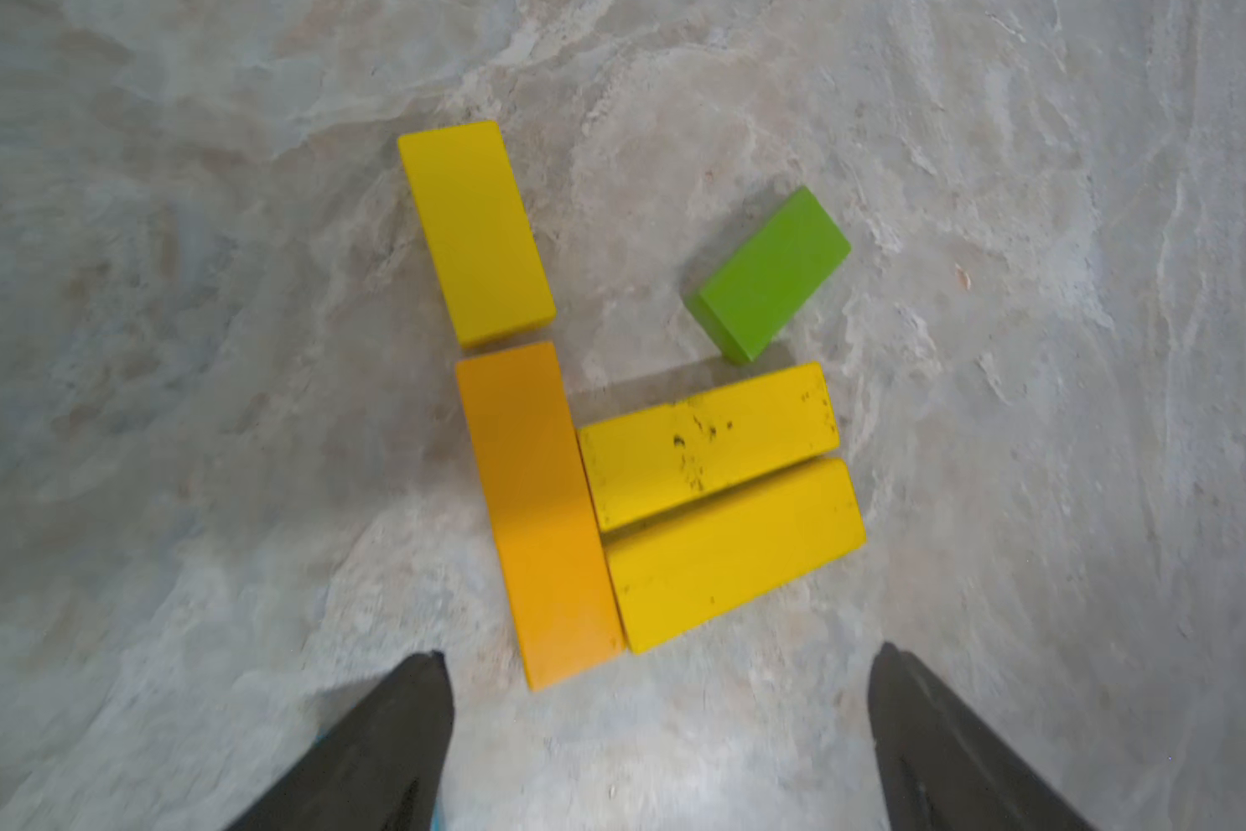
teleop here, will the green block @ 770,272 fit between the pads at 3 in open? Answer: Yes.
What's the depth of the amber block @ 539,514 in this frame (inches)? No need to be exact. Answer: 6 in.
